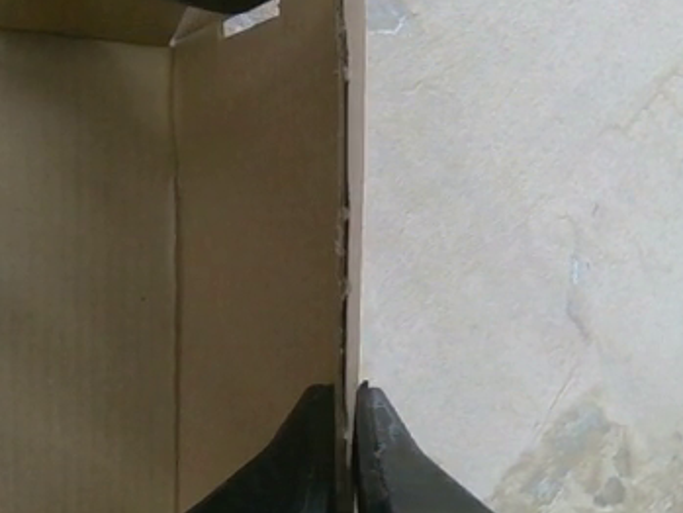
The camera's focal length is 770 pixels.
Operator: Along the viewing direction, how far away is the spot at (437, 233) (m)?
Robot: 0.248
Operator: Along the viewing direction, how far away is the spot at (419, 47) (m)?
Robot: 0.241
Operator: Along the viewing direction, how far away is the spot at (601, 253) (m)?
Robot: 0.277
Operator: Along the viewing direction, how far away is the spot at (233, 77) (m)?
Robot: 0.197
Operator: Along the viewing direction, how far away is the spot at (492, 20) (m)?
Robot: 0.252
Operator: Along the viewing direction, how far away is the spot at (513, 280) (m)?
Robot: 0.262
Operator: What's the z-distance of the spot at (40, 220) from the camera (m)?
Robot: 0.199
